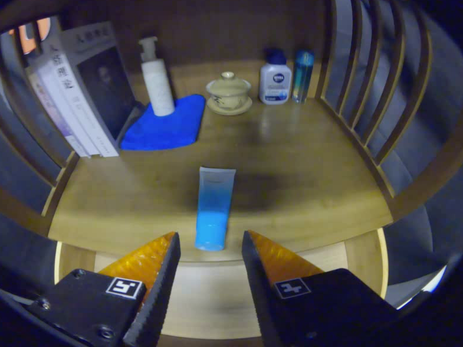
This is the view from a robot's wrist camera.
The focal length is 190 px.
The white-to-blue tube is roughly 3.5 centimeters across.
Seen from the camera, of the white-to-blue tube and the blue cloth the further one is the blue cloth.
